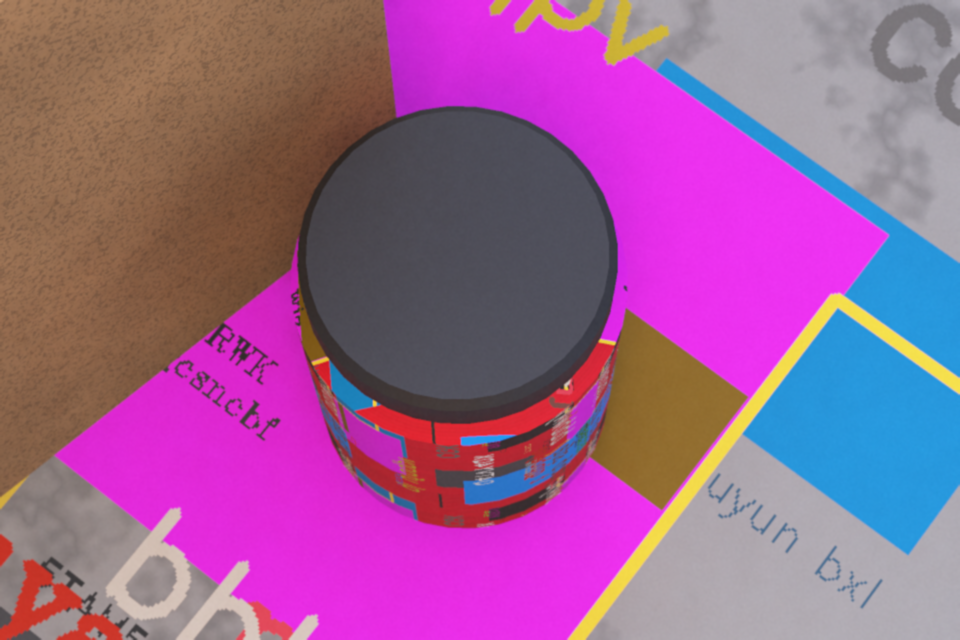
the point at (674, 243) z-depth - 60 cm
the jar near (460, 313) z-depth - 48 cm
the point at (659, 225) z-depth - 60 cm
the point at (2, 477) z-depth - 57 cm
